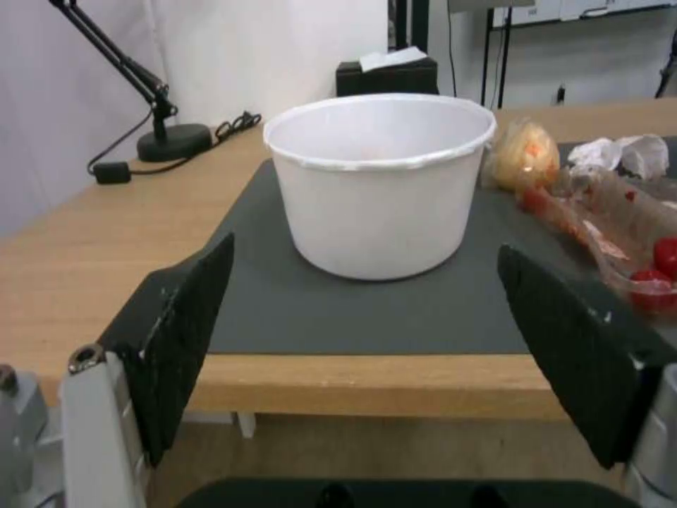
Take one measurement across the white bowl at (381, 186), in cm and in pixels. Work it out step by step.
Real size ≈ 16.9 cm
Opposite edges: (282, 193), (475, 180)
Apparent size = √((475 - 282)² + (193 - 180)²) = 193 px
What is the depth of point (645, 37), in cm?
263.5
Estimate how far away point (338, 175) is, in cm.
25.9
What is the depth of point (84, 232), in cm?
44.5
